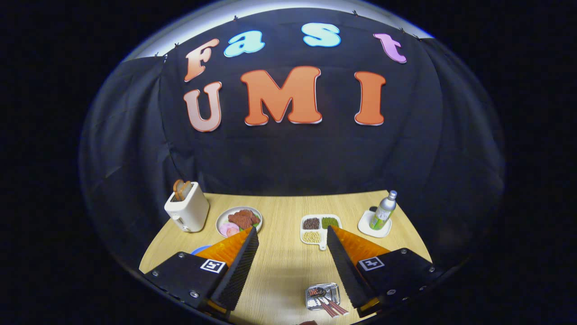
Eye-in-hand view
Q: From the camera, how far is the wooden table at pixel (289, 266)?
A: The wooden table at pixel (289, 266) sits about 0.353 metres away.
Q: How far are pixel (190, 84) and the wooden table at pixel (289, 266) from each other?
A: Best guess: 1.053 metres.
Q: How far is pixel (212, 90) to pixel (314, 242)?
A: 0.866 metres or so.
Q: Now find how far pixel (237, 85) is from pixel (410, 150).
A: About 0.932 metres.
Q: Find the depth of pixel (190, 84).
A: Somewhere near 0.538 metres.
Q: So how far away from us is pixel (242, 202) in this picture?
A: Around 0.668 metres.
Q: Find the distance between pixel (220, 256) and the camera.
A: The camera is 0.080 metres from pixel (220, 256).
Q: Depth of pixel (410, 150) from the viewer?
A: Somewhere near 0.597 metres.
